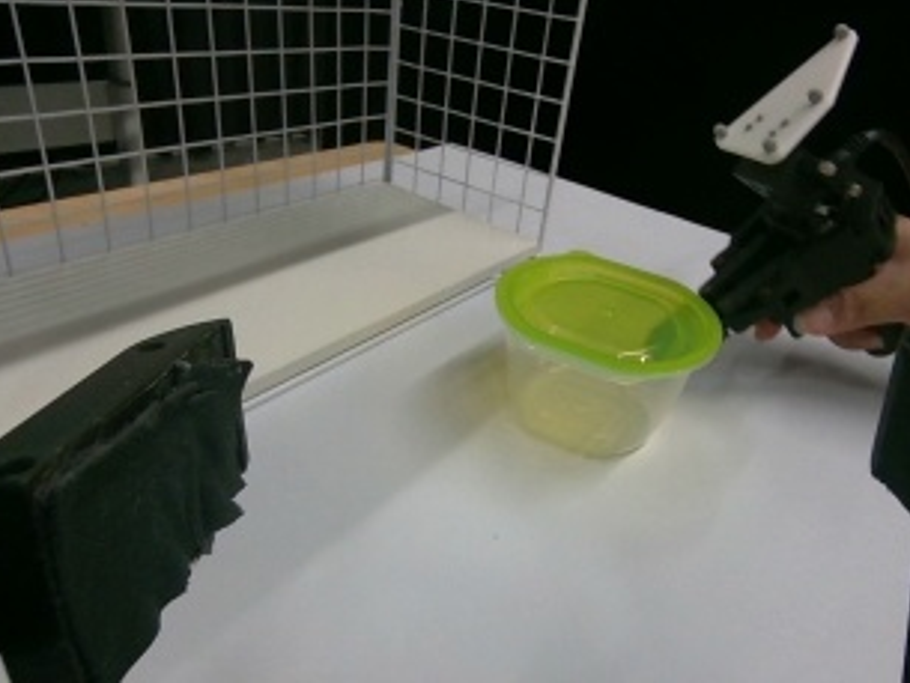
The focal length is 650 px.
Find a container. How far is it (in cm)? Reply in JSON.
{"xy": [616, 332], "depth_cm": 32.8}
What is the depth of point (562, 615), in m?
0.23
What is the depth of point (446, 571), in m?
0.23
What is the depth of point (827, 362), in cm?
41.6
